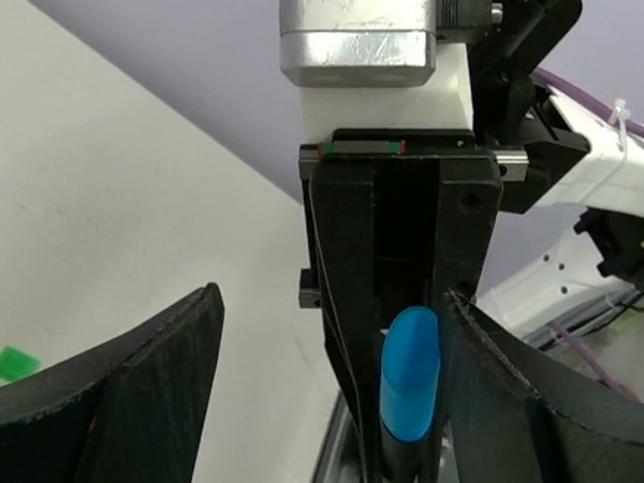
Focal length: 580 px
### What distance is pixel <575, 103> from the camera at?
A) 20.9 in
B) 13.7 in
B) 13.7 in

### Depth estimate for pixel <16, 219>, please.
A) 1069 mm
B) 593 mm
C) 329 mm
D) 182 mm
B) 593 mm

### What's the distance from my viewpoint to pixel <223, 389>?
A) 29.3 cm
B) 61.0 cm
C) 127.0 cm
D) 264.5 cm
B) 61.0 cm

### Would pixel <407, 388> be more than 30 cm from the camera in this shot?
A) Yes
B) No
B) No

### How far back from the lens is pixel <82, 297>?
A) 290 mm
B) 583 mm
B) 583 mm

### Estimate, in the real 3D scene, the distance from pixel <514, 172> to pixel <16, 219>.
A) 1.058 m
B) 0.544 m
B) 0.544 m

